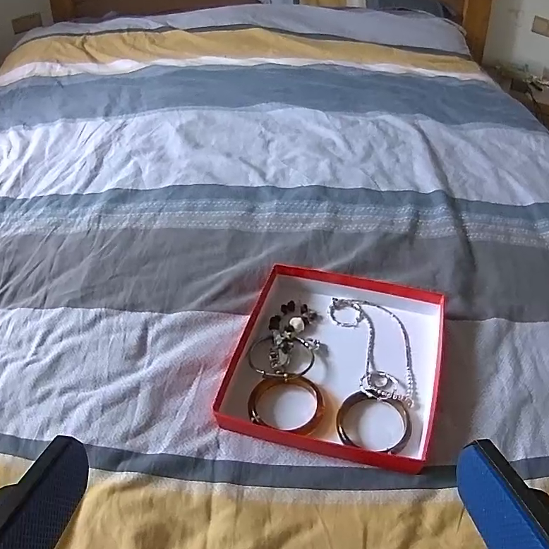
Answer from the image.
Query: What distance separates the striped bedspread near (69,271) from the red box near (418,306)?
Result: Around 45.8 cm.
Query: need width of the red box
Result: It measures about 22.0 cm.
Query: Where along the depth axis is the red box, counting from the camera?
Result: Its depth is about 48.8 cm.
Query: what depth is the striped bedspread at
Result: The camera is 55.5 cm from the striped bedspread.
